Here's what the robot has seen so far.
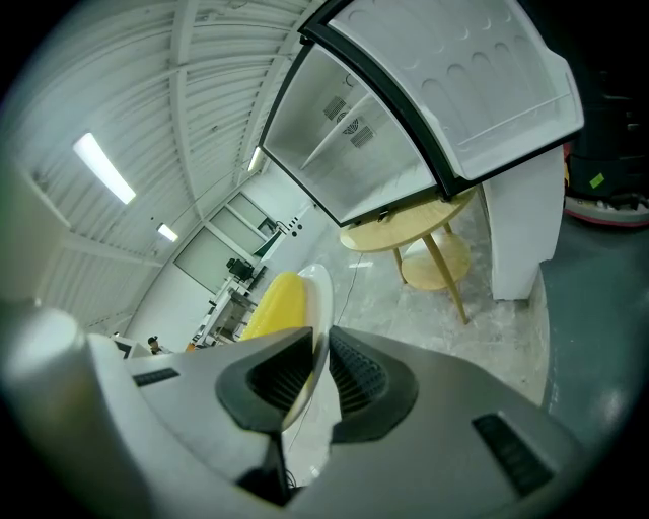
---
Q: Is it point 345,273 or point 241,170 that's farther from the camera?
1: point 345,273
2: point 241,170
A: 2
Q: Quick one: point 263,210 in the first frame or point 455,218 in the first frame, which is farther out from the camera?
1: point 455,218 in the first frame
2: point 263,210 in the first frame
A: 2
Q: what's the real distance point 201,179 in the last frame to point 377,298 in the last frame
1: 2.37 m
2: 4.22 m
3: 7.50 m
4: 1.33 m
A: 2
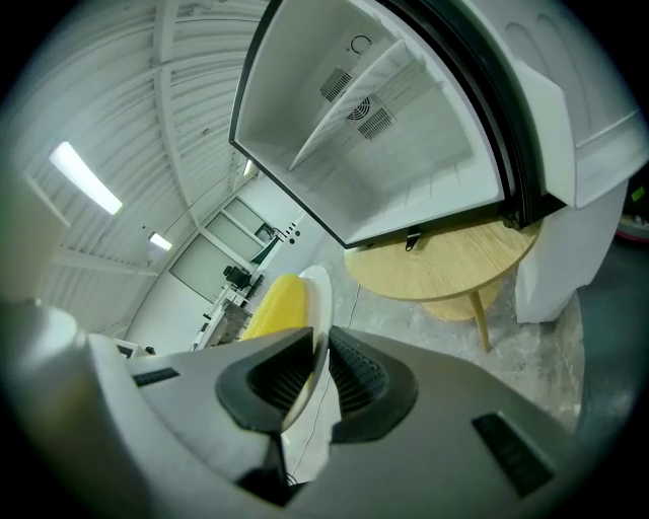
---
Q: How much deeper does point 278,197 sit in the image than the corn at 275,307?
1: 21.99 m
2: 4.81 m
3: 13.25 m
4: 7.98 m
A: 2
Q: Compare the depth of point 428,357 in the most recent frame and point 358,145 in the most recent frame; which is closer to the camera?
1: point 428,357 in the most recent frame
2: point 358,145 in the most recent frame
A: 1
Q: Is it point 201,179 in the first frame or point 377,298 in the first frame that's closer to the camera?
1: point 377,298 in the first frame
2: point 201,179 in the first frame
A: 1
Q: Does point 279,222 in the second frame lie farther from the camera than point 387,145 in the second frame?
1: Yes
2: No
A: 1
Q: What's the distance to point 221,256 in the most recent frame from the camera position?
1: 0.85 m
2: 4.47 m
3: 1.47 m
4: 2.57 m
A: 2
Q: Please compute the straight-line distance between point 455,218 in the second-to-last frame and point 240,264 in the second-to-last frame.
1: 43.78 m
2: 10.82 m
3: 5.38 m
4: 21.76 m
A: 3
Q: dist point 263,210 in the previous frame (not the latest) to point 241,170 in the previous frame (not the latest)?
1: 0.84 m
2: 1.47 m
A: 2
